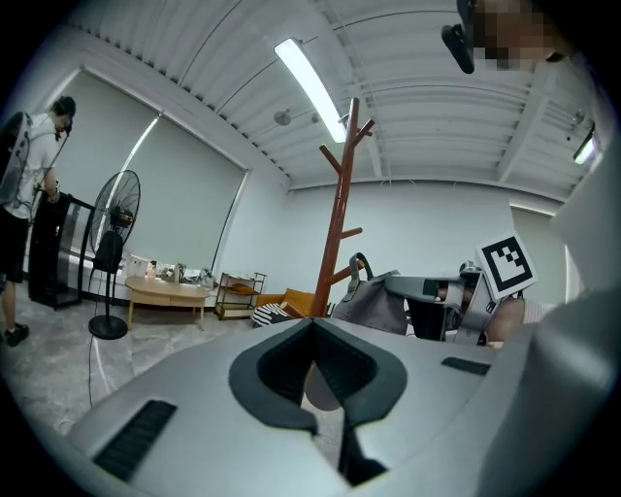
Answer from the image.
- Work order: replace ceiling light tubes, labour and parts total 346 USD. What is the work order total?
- 346 USD
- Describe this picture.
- A fisheye view from a gripper shows a bright room with a wooden coat stand, a grey bag, a black fan, a low table, and a person standing at the left.
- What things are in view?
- A coat stand, a bag, a standing fan, a wooden table with items on it, a small shelf, window blinds, ceiling lights, a black-and-white square marker and people.
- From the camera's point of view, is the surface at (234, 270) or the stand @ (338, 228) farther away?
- The surface at (234, 270)
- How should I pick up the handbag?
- Grip it by its raised handle and lift it gently upward.
